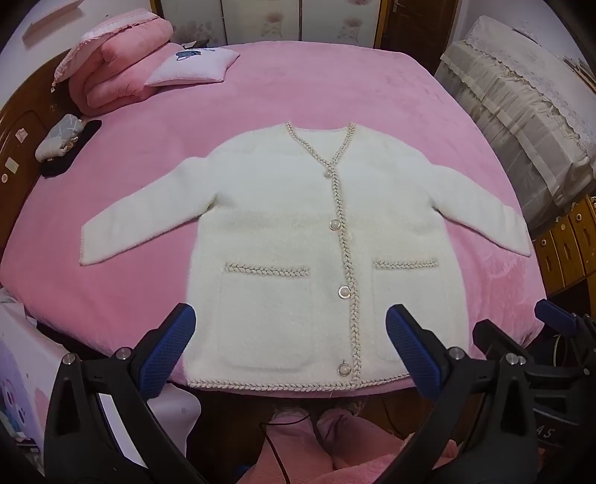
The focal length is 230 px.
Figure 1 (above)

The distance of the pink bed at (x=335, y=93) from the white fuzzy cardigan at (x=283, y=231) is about 78.6 cm.
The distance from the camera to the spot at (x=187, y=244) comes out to 52.8 cm.
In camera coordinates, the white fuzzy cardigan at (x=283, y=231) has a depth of 52.7 cm.
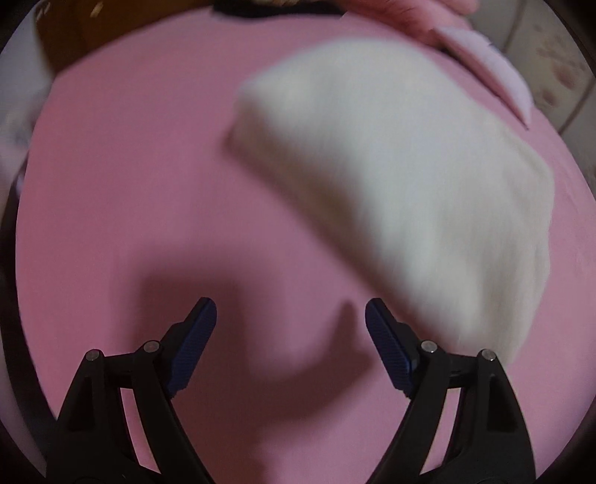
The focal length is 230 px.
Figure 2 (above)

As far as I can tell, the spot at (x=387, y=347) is 8.4 cm from the camera.
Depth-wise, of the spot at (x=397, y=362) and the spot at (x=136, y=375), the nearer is the spot at (x=136, y=375).
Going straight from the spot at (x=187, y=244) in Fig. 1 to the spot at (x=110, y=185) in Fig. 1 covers 49.2 cm.
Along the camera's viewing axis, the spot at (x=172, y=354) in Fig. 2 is 6.7 cm out.
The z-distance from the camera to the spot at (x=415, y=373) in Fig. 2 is 6.4 cm.
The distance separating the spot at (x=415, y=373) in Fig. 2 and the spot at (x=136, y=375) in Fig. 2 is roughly 9.6 cm.
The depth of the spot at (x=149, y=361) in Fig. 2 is 6.0 cm.
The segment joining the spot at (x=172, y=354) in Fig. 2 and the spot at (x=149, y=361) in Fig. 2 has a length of 1.0 cm.
